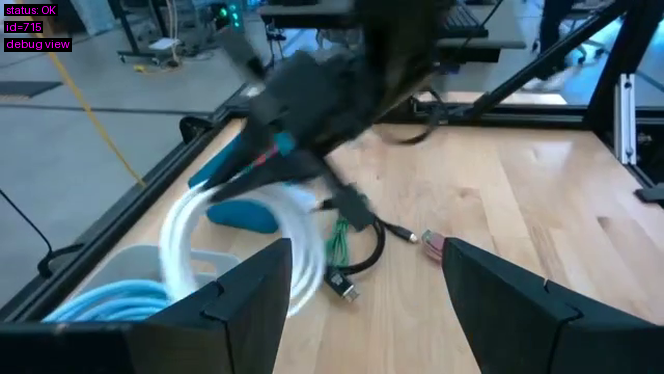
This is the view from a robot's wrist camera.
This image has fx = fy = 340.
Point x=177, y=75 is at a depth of 142.8 inches.
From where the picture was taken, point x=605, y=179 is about 19.7 inches away.
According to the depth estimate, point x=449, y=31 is 35.4 inches from the camera.
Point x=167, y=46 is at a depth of 148.6 inches.
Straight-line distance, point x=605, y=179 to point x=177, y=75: 156.2 inches.
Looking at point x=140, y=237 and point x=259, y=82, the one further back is point x=140, y=237.
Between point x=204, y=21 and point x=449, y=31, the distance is 161.7 inches.
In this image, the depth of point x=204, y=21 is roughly 162.5 inches.
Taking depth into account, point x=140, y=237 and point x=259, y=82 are 12.6 inches apart.
